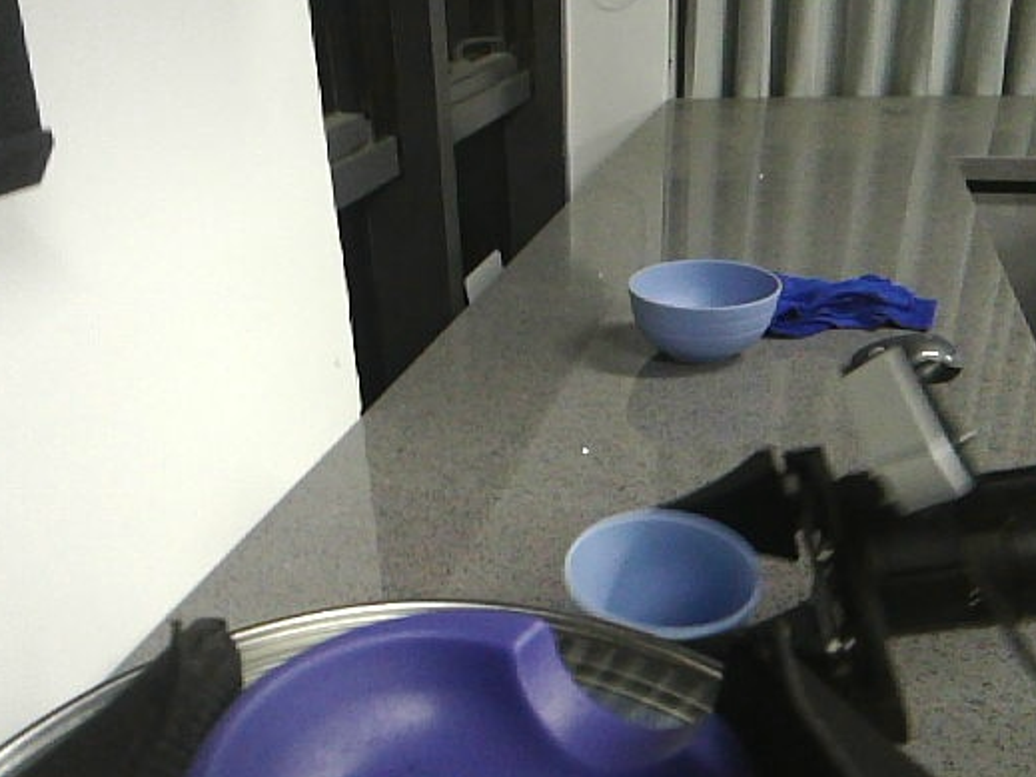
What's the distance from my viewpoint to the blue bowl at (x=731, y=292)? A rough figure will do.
I'd estimate 98 cm.

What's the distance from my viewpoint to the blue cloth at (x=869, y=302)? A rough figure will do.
I'd estimate 101 cm.

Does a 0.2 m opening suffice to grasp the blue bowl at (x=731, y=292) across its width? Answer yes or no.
Yes.

